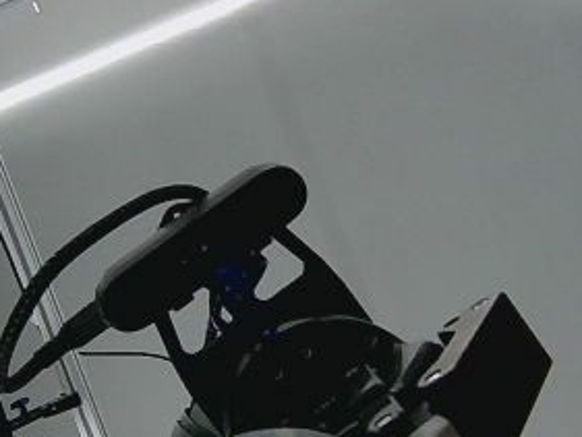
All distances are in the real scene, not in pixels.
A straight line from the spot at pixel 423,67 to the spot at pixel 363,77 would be 0.15 m long.
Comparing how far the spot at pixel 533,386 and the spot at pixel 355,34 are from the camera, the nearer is the spot at pixel 533,386.
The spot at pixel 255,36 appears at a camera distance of 2.41 m.
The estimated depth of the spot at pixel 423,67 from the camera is 2.37 m.
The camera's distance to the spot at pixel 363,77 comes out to 2.38 m.
